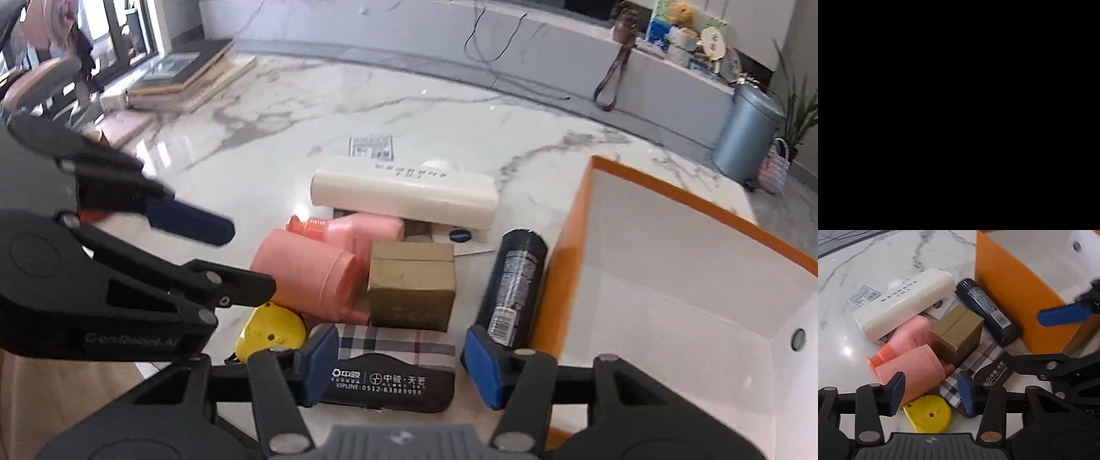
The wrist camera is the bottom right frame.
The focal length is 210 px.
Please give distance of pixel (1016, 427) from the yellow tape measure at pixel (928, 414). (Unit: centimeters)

11.3

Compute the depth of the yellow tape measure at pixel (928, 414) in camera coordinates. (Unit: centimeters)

23.5

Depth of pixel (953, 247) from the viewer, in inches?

18.1

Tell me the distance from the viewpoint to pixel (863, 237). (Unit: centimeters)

128.4

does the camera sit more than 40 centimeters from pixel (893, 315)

no

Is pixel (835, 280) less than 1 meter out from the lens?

yes

